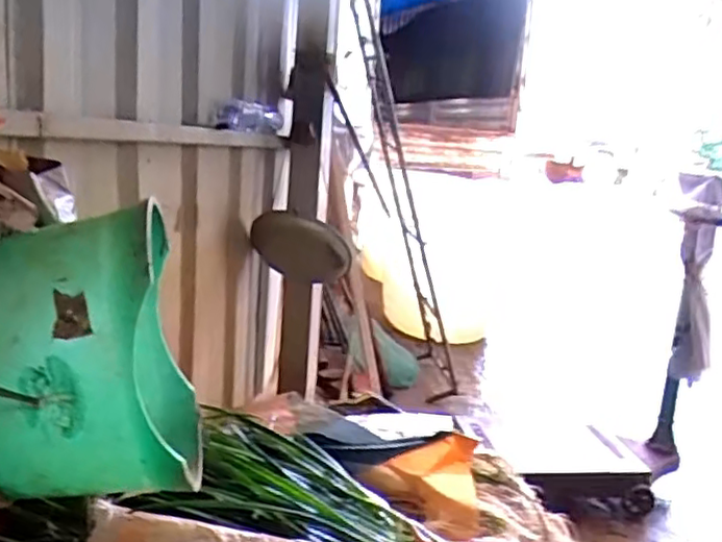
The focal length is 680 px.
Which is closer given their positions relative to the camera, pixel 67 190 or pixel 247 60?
pixel 67 190

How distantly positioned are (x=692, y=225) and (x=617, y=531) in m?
1.089

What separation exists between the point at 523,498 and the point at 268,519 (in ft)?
1.852

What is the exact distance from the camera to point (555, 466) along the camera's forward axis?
98.29 inches

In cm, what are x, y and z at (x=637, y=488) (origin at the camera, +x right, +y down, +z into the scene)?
(99.2, 78.2, 247.2)

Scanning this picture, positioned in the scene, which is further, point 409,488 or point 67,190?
point 409,488

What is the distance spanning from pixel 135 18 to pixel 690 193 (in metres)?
2.131

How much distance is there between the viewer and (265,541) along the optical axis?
76.3 centimetres

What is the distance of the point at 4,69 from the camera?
821 mm

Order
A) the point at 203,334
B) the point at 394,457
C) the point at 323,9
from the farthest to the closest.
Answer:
the point at 203,334 > the point at 323,9 > the point at 394,457

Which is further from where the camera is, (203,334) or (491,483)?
(203,334)

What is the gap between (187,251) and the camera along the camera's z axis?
4.415 feet

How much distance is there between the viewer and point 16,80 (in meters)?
0.844

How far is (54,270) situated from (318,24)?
997 mm

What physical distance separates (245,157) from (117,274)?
891 mm

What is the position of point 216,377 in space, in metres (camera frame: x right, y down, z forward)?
(-0.348, 0.256, 1.619)

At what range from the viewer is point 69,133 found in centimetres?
97.2

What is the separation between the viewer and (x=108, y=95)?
40.25 inches

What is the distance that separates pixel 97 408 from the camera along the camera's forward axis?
0.630 m

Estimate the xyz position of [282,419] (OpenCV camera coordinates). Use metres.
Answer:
(-0.141, 0.266, 1.215)

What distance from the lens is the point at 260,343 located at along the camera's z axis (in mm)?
1728

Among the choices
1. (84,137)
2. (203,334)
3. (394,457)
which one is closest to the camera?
(84,137)

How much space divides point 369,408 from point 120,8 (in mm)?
861
